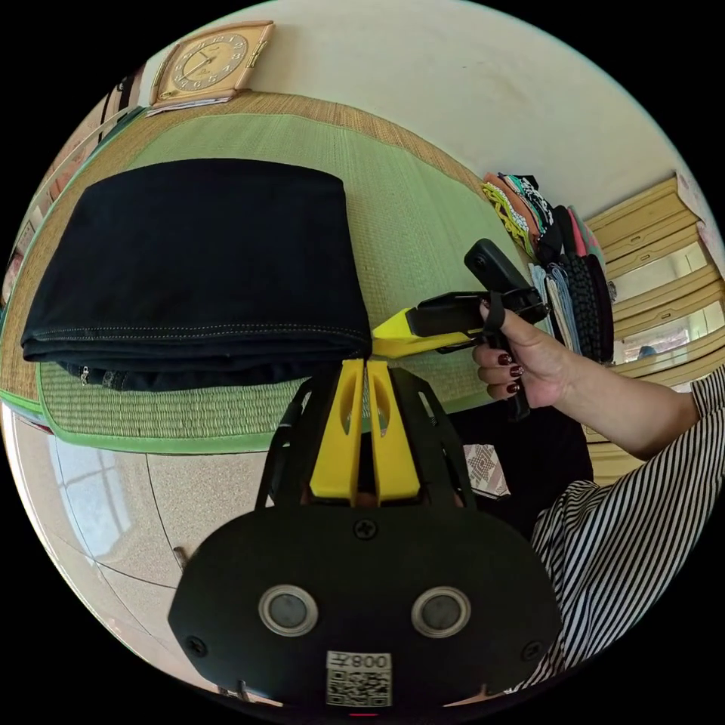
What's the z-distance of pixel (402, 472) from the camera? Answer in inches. 3 inches
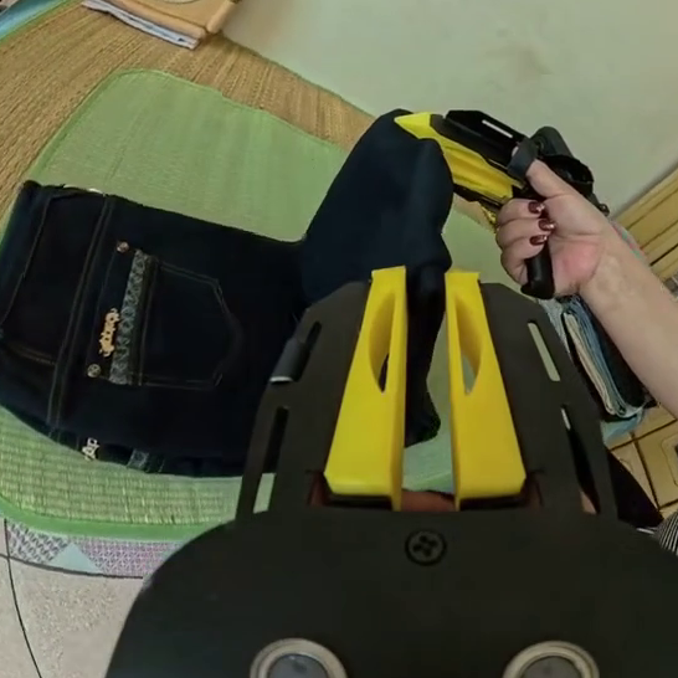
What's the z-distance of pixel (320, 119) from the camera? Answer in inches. 38 inches
